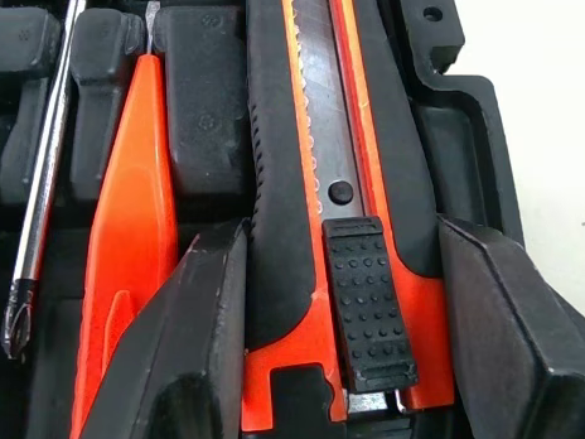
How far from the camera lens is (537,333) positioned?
0.063 metres

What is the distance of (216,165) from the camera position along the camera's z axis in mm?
102

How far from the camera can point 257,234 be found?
0.095 m

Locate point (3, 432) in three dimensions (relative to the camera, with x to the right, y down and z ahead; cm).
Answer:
(-5.3, 3.9, 9.1)

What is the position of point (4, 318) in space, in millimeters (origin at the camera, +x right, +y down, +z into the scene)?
(-53, 18, 93)

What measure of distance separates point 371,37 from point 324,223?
0.049 m

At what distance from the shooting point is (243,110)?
106mm

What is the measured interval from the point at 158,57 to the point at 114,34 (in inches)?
0.44

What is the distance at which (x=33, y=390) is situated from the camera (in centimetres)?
9.2

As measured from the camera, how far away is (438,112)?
108mm

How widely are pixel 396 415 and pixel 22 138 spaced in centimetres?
9.6

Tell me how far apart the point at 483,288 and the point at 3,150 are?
0.347 feet

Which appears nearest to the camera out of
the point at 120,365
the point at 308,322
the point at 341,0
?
the point at 120,365

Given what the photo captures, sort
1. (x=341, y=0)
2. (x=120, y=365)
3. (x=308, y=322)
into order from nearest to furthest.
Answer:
(x=120, y=365), (x=308, y=322), (x=341, y=0)

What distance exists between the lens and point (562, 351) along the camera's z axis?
0.061 metres

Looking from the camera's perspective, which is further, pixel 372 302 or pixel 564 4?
pixel 564 4

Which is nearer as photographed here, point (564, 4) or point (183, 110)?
point (183, 110)

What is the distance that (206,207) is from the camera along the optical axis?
10.4 cm

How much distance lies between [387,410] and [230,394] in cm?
3.1

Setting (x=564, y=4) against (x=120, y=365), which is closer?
(x=120, y=365)

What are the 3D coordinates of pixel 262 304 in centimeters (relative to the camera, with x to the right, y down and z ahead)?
(-0.5, 1.5, 8.9)

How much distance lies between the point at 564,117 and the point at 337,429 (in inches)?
3.93

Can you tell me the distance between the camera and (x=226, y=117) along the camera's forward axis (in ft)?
0.346
